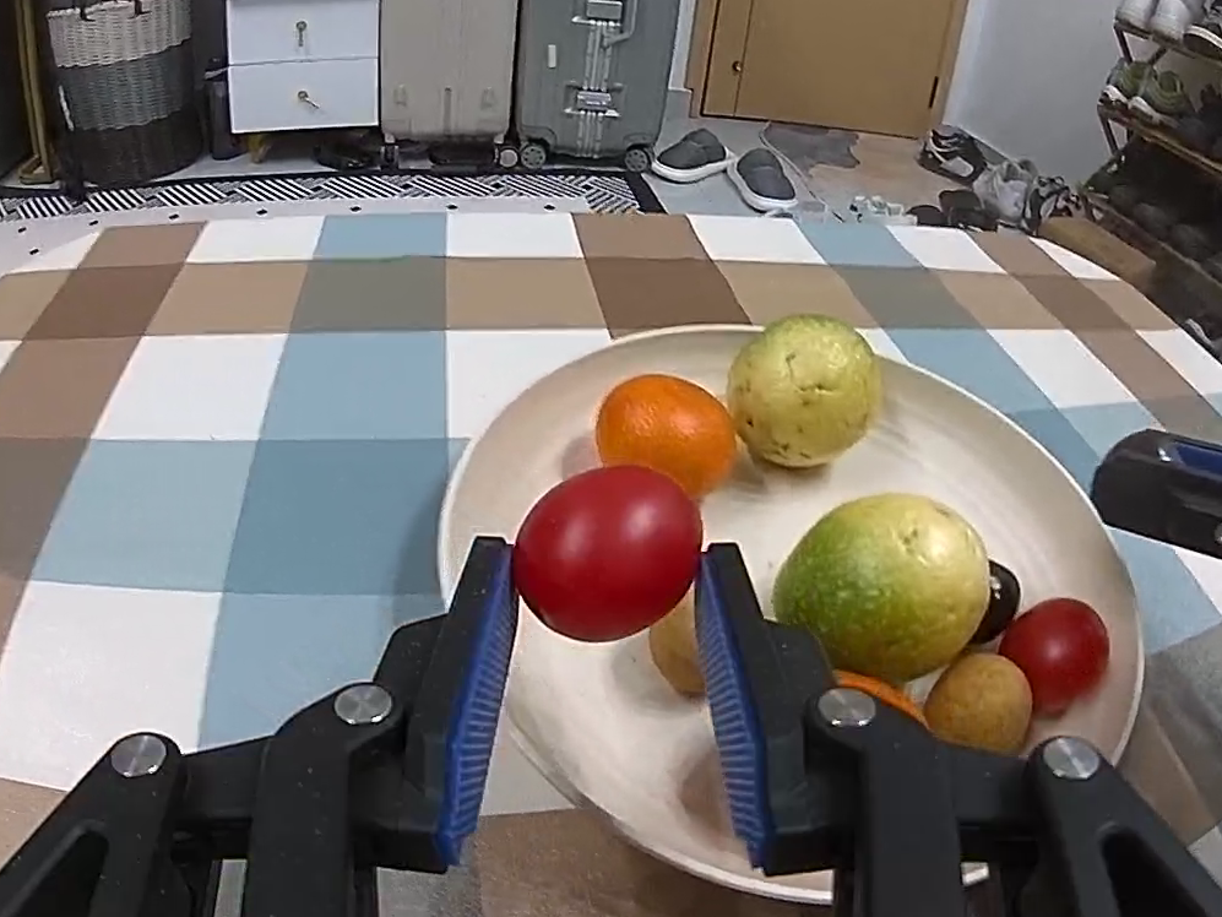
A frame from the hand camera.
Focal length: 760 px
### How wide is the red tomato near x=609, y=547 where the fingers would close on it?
Approximately 32 millimetres.

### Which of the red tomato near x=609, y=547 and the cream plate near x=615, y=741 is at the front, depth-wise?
The red tomato.

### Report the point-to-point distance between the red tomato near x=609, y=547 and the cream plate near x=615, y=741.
Approximately 94 millimetres.

